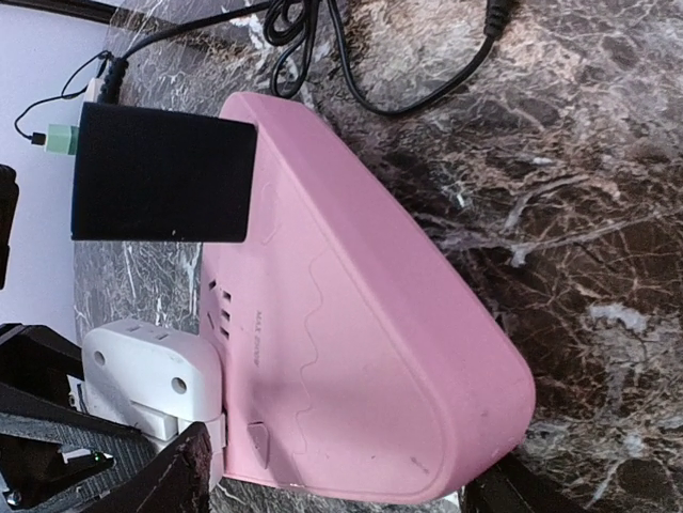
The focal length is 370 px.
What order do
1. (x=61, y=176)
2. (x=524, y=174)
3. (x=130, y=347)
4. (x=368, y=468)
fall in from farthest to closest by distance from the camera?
1. (x=61, y=176)
2. (x=130, y=347)
3. (x=524, y=174)
4. (x=368, y=468)

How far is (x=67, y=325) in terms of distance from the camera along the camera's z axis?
548 mm

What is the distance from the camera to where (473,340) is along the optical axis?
6.2 cm

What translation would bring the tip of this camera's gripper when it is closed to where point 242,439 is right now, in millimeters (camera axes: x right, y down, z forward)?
(-29, 7, 12)

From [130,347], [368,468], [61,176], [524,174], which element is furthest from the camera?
[61,176]

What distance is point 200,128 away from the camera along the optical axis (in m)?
0.090

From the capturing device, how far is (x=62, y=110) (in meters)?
0.477

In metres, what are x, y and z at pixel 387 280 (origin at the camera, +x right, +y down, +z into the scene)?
(0.010, 0.004, 0.066)

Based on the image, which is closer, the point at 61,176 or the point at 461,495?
the point at 461,495

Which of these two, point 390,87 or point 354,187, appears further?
point 390,87

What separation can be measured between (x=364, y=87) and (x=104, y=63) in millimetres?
499

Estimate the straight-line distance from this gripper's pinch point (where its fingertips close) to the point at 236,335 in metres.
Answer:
0.043

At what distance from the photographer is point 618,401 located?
6.7cm

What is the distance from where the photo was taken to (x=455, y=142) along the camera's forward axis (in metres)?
0.097

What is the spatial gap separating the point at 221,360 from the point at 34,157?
0.614 metres

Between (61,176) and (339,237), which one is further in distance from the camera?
(61,176)

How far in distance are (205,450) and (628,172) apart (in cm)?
13.3

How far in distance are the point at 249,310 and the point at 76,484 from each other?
0.341 ft

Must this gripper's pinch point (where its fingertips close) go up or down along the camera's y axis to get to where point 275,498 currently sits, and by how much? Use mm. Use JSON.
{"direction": "down", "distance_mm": 70}

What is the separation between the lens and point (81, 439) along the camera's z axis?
3.83 inches

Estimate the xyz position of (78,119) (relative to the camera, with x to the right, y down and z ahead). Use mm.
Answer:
(-441, -240, 501)

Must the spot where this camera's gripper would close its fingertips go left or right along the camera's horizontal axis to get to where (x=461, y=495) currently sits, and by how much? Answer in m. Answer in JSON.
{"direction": "right", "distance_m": 0.041}

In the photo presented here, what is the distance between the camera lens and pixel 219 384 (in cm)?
11.2

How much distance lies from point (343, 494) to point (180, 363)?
6.3 cm

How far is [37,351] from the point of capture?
0.124 metres

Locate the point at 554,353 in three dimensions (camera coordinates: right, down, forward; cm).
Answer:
(5.7, 2.4, 7.9)
